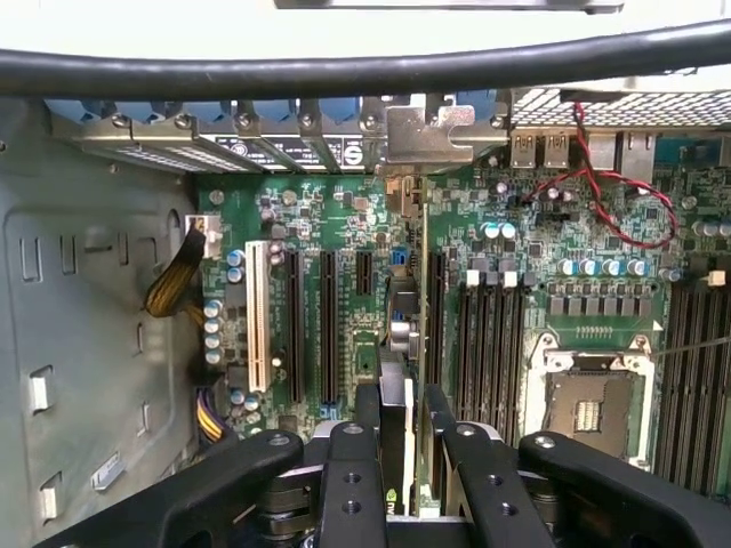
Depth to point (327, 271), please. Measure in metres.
Around 0.255 m
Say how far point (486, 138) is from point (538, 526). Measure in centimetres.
Around 11.3 cm
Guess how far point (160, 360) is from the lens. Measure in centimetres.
Around 22.8 cm
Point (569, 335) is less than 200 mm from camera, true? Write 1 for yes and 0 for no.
0
